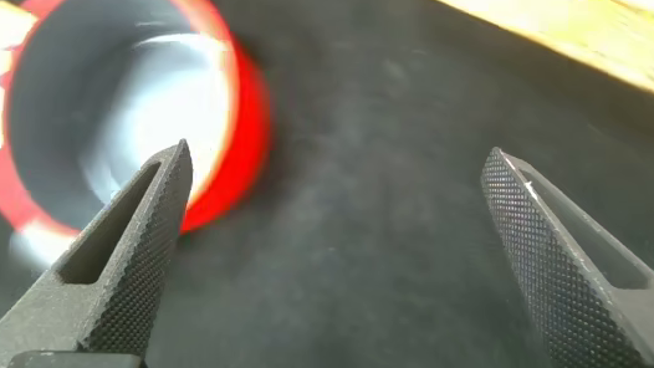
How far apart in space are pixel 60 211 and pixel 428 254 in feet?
0.694

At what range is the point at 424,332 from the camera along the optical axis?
0.756ft

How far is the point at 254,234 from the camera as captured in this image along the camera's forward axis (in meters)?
0.250

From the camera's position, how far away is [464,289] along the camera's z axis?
0.748ft

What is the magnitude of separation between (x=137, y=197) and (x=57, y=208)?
6.55 inches

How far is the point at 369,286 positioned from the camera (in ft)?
0.777

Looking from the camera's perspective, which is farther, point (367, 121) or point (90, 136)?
point (90, 136)

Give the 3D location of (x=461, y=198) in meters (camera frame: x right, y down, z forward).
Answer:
(0.075, 0.008, 0.231)

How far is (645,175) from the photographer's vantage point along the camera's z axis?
0.709 ft

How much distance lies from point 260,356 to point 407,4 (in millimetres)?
230

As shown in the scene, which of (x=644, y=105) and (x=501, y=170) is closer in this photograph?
(x=501, y=170)

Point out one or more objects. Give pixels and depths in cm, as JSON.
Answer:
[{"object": "pot", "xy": [124, 100], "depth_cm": 27.2}]

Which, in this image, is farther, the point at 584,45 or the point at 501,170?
the point at 584,45

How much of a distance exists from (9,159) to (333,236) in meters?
0.190

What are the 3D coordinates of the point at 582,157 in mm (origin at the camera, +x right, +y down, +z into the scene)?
(136, -14, 222)

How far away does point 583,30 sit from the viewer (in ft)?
0.652

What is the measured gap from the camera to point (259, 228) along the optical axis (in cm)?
25.0

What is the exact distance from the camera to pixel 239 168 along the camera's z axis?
8.56 inches
